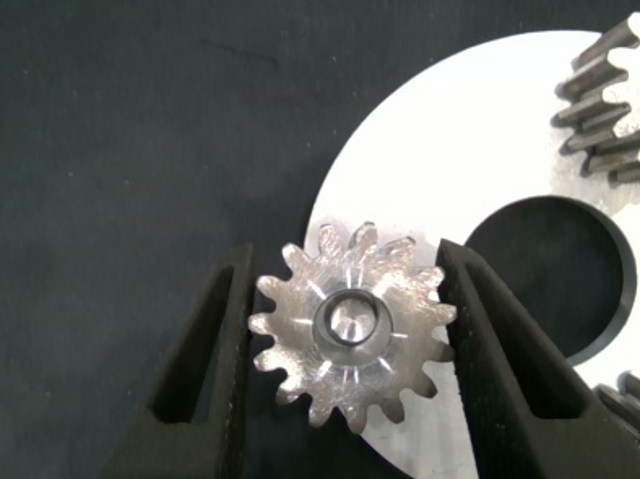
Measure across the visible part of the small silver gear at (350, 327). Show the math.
Actual span ≈ 3.7 cm
Edge pixels: (338, 408), (368, 222)
Apparent span = sqrt((368 - 338)^2 + (408 - 222)^2) = 188 px
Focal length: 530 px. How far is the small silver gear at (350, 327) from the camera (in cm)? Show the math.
Depth = focal length * actual span / apparent span = 530 * 3.7 / 188 = 10.4 cm
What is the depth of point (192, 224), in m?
0.17
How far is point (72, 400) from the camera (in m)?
0.18
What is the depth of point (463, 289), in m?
0.10
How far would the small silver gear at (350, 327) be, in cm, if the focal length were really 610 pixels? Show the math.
Depth = focal length * actual span / apparent span = 610 * 3.7 / 188 = 12.0 cm
